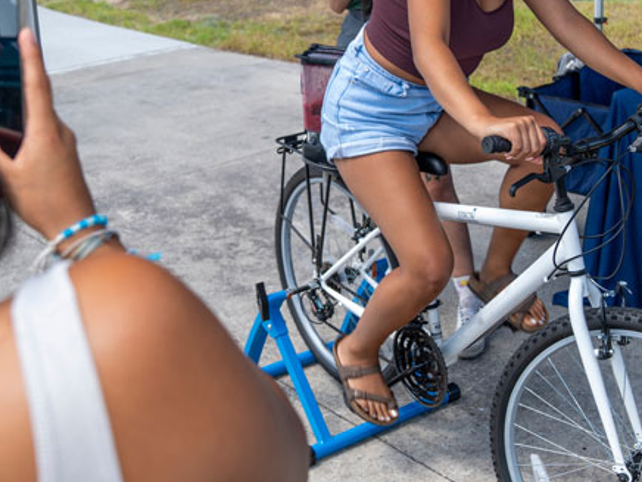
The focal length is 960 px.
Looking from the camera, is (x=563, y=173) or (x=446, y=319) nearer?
(x=563, y=173)

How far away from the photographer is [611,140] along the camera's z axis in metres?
2.28

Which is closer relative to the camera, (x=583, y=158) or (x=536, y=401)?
(x=583, y=158)

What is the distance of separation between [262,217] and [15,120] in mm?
4129

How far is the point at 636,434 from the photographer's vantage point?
7.80ft

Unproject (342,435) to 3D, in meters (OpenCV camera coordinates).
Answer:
(0.07, 0.62, 3.14)

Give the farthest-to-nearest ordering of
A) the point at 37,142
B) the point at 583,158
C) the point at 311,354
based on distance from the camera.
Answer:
1. the point at 311,354
2. the point at 583,158
3. the point at 37,142

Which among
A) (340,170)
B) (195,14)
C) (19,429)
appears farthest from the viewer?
(195,14)

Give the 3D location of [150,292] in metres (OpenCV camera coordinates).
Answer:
(-0.14, 0.04, 0.78)

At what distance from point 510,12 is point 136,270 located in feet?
7.55

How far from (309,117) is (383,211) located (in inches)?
37.7

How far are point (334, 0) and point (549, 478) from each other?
87.2 inches

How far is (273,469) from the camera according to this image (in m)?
0.91

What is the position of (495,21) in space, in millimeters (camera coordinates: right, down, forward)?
(513, -644, 2761)

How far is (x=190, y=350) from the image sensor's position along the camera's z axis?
788 millimetres

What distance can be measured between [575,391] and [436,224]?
3.19 feet

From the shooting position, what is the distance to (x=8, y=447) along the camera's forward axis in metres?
0.74

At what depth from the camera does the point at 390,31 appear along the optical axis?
2746 millimetres

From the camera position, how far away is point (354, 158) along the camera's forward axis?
2.79 metres

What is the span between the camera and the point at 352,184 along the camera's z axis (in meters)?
2.84

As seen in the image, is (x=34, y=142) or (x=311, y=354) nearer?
(x=34, y=142)

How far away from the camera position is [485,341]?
3.71m

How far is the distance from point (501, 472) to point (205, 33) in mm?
8630
